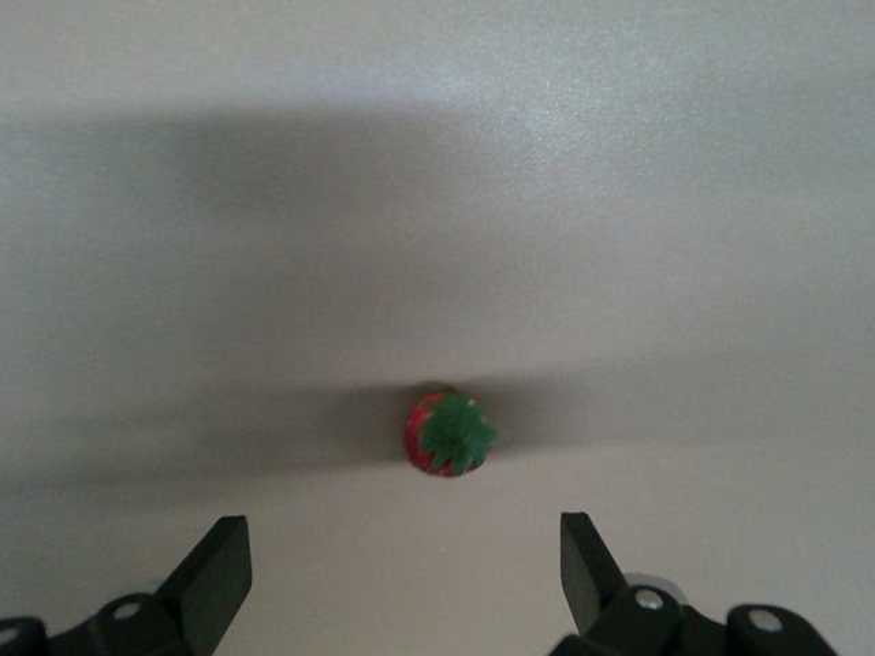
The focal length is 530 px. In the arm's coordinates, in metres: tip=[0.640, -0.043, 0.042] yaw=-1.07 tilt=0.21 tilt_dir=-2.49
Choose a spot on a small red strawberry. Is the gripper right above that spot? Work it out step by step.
Small red strawberry: pixel (447, 433)
Where the gripper would land: (407, 465)
Error right in the picture ≈ 0.015 m
Error up in the picture ≈ 0.015 m
Picture right, in the arm's axes = (cos(yaw), sin(yaw)) = (cos(-1.07), sin(-1.07)) = (0.480, -0.877)
Picture up, in the arm's axes = (-sin(yaw), cos(yaw)) = (0.877, 0.480)
Move = error right × picture right + error up × picture up = 0.015 × (0.480, -0.877) + 0.015 × (0.877, 0.480) = (0.020, -0.006) m
Goal = tip + move = (0.640, -0.043) + (0.020, -0.006) = (0.660, -0.049) m
Length of the move = √(0.020² + (-0.006)²) = 0.021 m
Lined up (within 0.02 m)? 0.021 ≥ 0.02, so no
